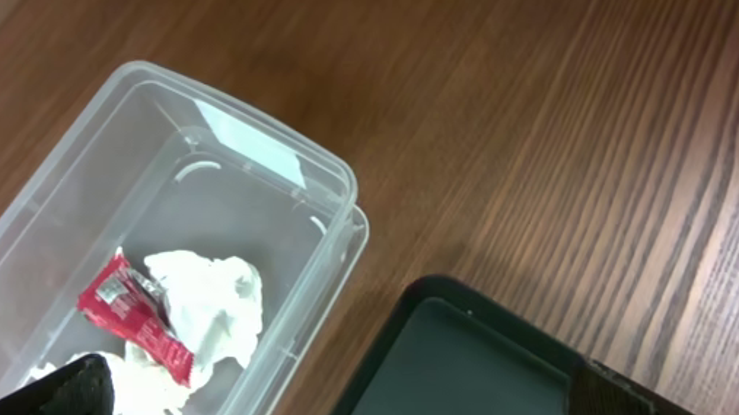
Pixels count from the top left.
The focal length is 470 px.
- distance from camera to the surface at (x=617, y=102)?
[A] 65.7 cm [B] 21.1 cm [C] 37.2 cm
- [C]
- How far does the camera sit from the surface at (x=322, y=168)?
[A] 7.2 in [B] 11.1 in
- [B]
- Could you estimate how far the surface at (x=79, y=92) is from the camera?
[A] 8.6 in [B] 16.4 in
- [B]
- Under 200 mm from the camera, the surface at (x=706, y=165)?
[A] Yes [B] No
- [B]
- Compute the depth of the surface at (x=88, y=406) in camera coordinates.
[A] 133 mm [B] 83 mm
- [B]
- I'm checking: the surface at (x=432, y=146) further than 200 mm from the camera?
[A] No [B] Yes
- [B]
